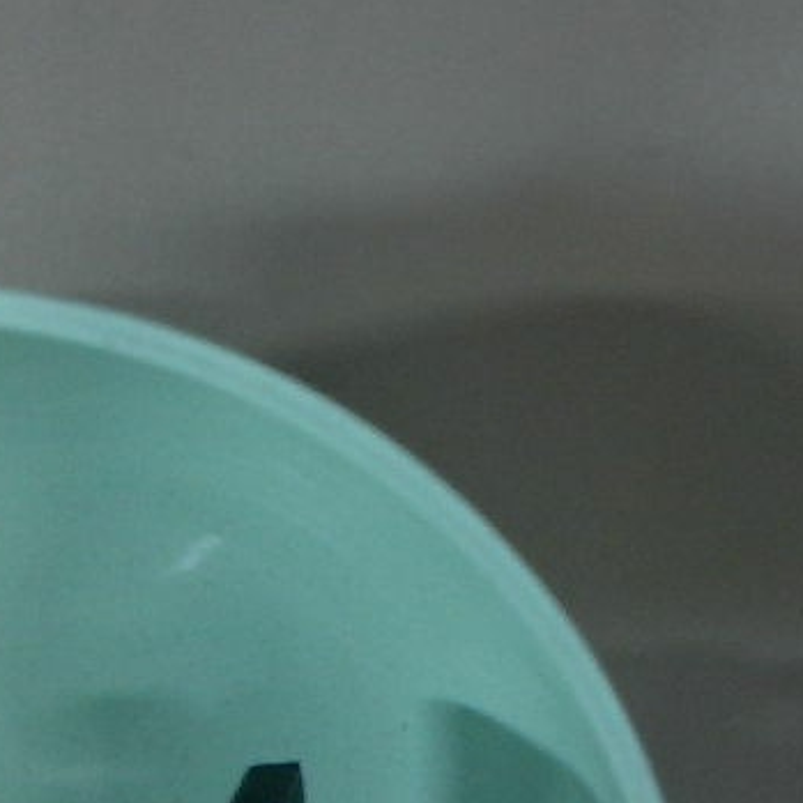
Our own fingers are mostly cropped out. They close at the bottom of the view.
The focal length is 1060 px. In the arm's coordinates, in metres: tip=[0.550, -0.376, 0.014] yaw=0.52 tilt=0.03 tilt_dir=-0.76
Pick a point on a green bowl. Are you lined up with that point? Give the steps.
Green bowl: pixel (102, 571)
Spot straight below the gripper: (605, 770)
Gap right in the picture: about -0.075 m
Gap up in the picture: about 0.034 m
Picture right, in the arm's axes = (cos(yaw), sin(yaw)) = (cos(0.52), sin(0.52)) = (0.868, 0.497)
Picture up, in the arm's axes = (-sin(yaw), cos(yaw)) = (-0.497, 0.868)
Move = gap right * picture right + gap up * picture up = -0.075 * (0.868, 0.497) + 0.034 * (-0.497, 0.868) = (-0.082, -0.008) m
Target = tip + move = (0.550, -0.376) + (-0.082, -0.008) = (0.468, -0.384) m
Distance to move = sqrt((-0.082)^2 + (-0.008)^2) = 0.082 m
Lined up (within 0.02 m)? 0.082 >= 0.02, so no
